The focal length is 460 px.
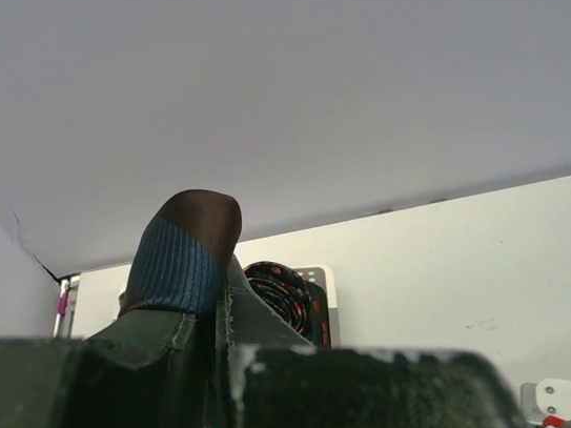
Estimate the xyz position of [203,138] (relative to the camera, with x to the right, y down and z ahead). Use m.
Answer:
(-0.107, -0.098, 0.580)

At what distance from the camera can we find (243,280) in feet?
0.370

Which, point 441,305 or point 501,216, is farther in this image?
point 501,216

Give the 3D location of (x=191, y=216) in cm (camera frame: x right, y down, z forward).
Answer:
(-2.3, 0.0, 10.9)

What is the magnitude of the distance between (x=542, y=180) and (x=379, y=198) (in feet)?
0.829

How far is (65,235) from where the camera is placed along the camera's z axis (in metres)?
0.681

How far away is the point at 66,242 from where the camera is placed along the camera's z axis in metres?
0.693

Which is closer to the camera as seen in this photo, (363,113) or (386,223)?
(363,113)

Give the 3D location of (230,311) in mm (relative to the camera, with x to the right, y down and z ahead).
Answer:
(-11, 20, 91)

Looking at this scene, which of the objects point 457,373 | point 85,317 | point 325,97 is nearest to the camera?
point 457,373

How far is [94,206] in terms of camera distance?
642mm

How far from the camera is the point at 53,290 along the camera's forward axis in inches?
29.34

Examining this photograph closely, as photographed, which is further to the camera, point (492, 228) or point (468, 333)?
point (492, 228)

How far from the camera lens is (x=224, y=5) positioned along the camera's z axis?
1.487 ft

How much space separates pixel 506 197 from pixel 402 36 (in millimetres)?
348

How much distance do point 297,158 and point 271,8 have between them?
0.218 meters

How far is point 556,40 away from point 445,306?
0.350 metres

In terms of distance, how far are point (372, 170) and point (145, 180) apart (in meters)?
0.327

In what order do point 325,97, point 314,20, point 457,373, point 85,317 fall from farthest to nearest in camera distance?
point 85,317 → point 325,97 → point 314,20 → point 457,373

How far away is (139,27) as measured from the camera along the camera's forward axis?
1.483ft

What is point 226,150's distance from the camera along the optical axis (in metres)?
0.604

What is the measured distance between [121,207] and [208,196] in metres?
0.587

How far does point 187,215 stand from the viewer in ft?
0.357
